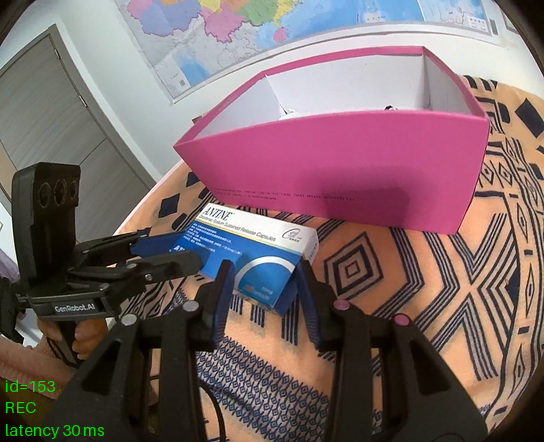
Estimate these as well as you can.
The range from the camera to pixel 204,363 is 139 mm.
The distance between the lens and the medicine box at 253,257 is 134 mm.
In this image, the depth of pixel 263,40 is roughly 321 mm.
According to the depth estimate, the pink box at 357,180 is 136 mm from the camera.
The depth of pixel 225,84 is 472 mm.
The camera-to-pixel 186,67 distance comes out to 473 mm.
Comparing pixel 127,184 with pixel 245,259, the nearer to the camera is pixel 245,259.
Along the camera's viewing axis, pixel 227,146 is 174 mm out.
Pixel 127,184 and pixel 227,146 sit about 1346 mm from each other.
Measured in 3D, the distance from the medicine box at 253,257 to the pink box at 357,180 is 89 mm.
